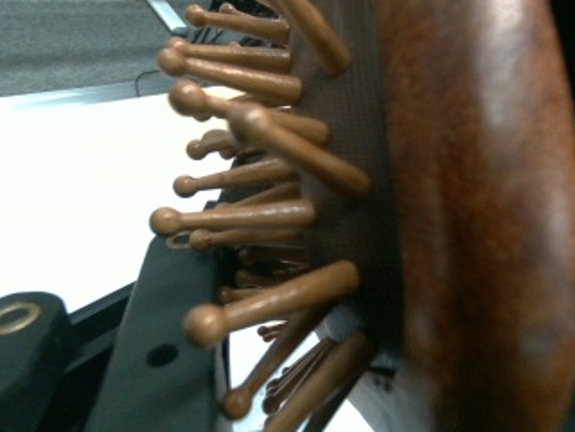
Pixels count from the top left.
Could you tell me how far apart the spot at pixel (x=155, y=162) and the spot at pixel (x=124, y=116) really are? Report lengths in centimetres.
6.5
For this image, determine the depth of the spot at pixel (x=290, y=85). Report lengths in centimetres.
7.6
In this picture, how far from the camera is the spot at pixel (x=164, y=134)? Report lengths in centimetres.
38.7
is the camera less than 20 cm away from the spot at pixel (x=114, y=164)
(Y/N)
N.
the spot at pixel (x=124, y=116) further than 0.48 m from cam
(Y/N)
N.
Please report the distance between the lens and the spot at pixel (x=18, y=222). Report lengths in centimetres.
28.0
